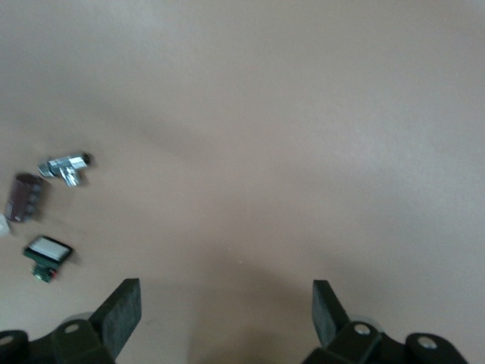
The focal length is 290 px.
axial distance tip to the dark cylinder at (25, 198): 21.5 centimetres
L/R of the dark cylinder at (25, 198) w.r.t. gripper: left
